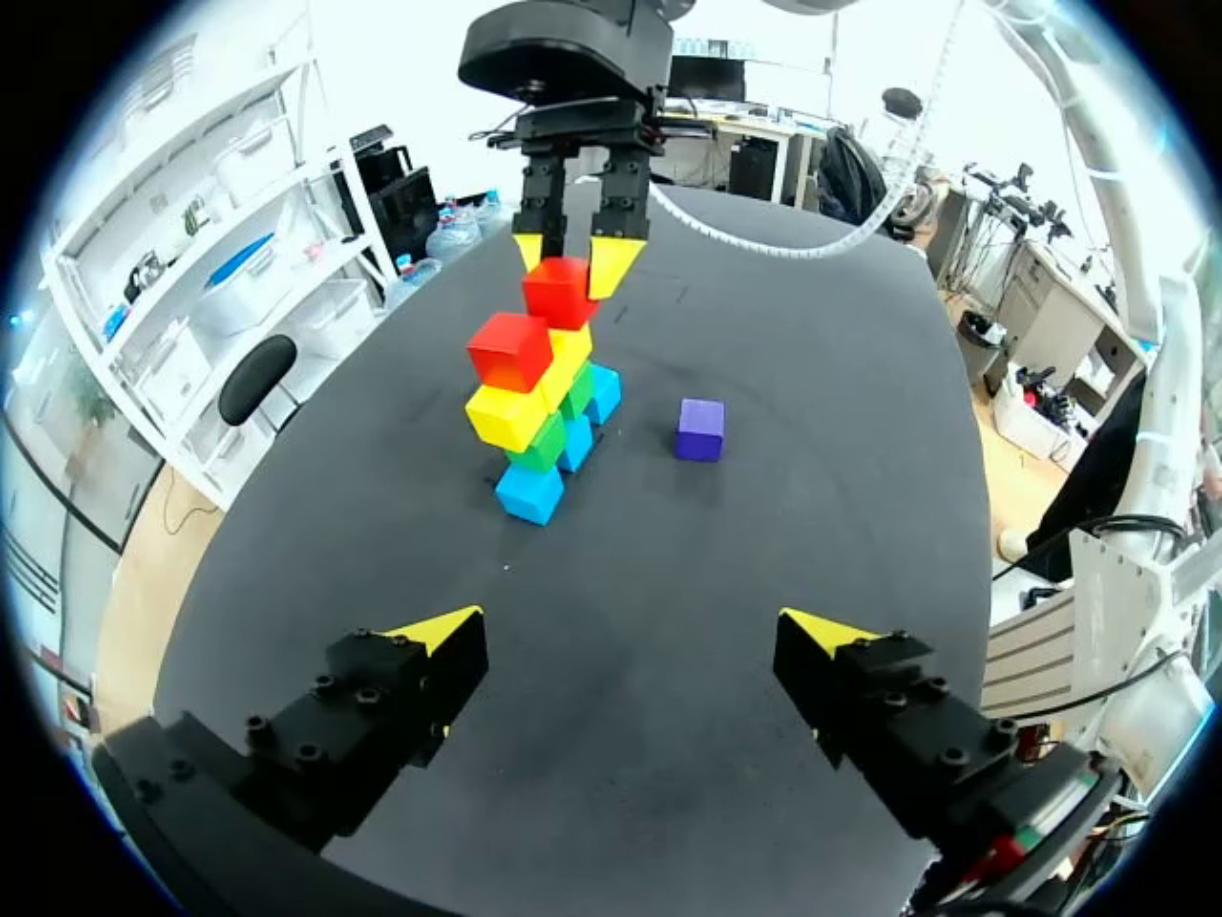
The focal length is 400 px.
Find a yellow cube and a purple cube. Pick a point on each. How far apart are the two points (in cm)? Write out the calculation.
Yellow cube: at (506, 419), depth ~ 19.6 cm
Purple cube: at (701, 419), depth ~ 26.3 cm
Difference in the image plane ~ 11.0 cm
Depth difference = 26.3 - 19.6 = 6.7 cm
Straight-line distance = sqrt(difference in the image plane**2 + depth difference**2) = sqrt(11.0**2 + 6.7**2) = 12.9 cm
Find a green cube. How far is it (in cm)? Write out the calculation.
Location: (541, 457)
Edges: (522, 466), (564, 430)
Span in pixels = sqrt((564 - 522)**2 + (466 - 430)**2) = 55 px
Actual span ~ 3.4 cm
Distance = focal length * actual span / span in pixels = 400 * 3.4 / 55 = 24.7 cm
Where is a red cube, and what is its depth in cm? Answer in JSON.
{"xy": [510, 348], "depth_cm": 18.1}
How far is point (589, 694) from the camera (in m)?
0.20
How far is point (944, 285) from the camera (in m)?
1.55
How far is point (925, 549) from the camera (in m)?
0.23
